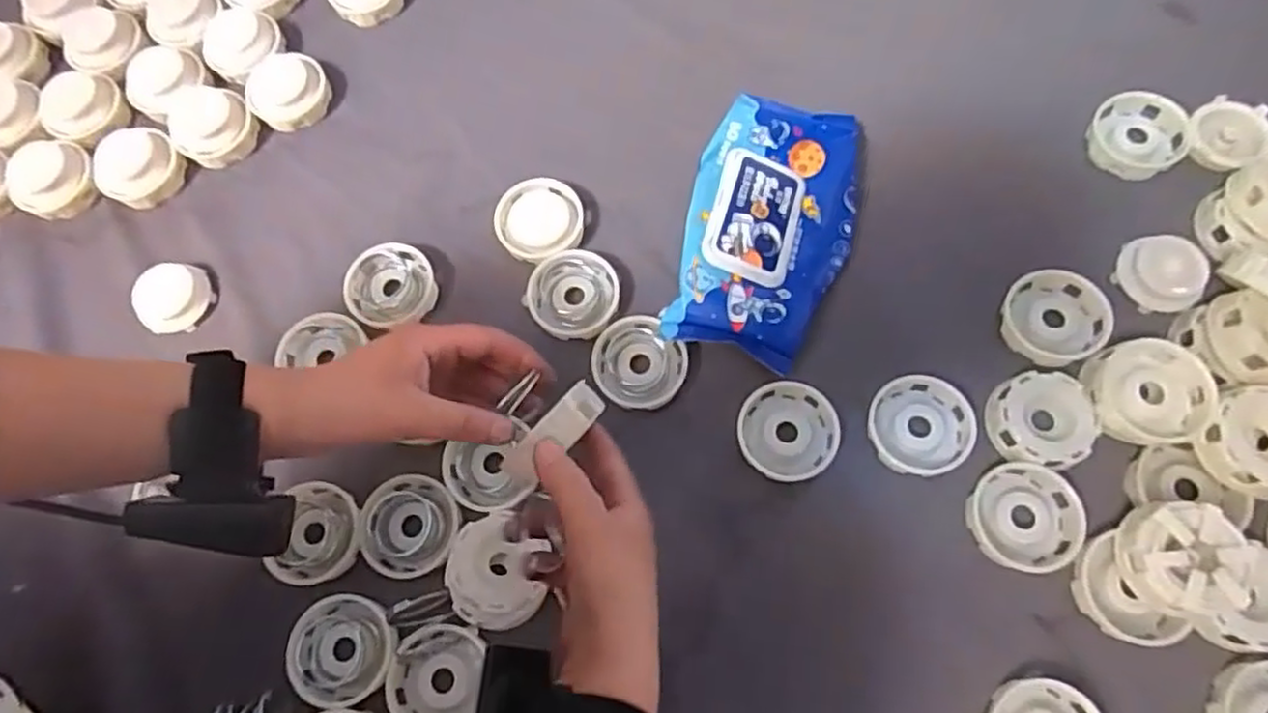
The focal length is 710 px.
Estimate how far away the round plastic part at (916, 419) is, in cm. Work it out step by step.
Edge pixels: (867, 426), (977, 426)
Physical size ≈ 7.0 cm
Apparent size = 977 - 867 = 110 px
Distance = focal length * physical size / apparent size = 710 * 7.0 / 110 = 45.2 cm
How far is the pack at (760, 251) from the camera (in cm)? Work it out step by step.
Edge pixels: (832, 113), (767, 368)
Physical size ≈ 18.2 cm
Apparent size = sqrt((832 - 767)^2 + (368 - 113)^2) = 263 px
Distance = focal length * physical size / apparent size = 710 * 18.2 / 263 = 49.1 cm
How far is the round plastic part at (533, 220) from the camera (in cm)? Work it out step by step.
Edge pixels: (492, 220), (584, 220)
Physical size ≈ 6.6 cm
Apparent size = 584 - 492 = 92 px
Distance = focal length * physical size / apparent size = 710 * 6.6 / 92 = 50.9 cm
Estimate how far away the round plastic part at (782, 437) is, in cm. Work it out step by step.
Edge pixels: (736, 431), (840, 431)
Physical size ≈ 6.7 cm
Apparent size = 840 - 736 = 104 px
Distance = focal length * physical size / apparent size = 710 * 6.7 / 104 = 45.7 cm
